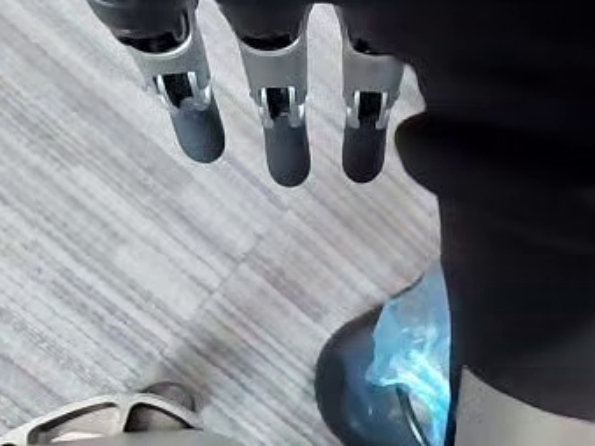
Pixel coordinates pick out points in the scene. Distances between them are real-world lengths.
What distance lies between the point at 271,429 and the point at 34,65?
0.456 metres

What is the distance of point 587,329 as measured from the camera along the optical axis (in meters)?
0.064

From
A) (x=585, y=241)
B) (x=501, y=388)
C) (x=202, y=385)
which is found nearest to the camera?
(x=585, y=241)

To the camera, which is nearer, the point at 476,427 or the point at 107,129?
the point at 476,427

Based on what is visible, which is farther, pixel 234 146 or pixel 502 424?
pixel 234 146

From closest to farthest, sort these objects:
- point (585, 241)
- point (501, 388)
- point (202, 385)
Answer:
1. point (585, 241)
2. point (501, 388)
3. point (202, 385)

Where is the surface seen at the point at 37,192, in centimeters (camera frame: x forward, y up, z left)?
(58.7, 3.0, 25.6)

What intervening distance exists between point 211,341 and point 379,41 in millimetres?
542

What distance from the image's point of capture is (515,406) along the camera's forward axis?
76 mm

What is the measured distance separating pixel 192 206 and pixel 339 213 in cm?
16.8

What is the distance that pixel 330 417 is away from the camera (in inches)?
22.58

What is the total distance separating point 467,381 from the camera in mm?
84

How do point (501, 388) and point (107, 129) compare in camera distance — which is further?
point (107, 129)

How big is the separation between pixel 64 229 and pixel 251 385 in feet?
0.813

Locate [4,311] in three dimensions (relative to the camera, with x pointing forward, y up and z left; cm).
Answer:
(55.8, -8.6, 27.4)

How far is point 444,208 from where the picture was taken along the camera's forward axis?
0.235ft

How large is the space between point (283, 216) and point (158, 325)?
17.7 cm

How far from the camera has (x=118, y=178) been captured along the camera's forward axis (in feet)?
1.983

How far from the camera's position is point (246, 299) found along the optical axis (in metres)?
0.597

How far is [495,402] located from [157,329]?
53.0cm

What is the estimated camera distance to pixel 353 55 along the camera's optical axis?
12.5cm

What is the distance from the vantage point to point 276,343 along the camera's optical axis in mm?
593

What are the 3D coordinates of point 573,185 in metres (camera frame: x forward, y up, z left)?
(0.050, 0.004, -0.028)
